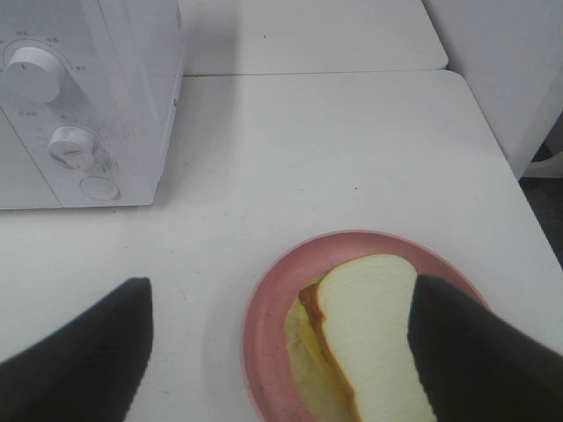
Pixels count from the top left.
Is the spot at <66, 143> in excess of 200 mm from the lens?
yes
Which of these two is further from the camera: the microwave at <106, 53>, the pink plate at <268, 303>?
the pink plate
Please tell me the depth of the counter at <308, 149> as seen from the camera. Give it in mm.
530 mm
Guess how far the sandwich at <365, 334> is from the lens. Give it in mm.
329 mm
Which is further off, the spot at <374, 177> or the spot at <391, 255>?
the spot at <374, 177>
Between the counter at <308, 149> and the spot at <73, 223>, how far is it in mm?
272 mm
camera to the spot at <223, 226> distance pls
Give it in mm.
457 mm
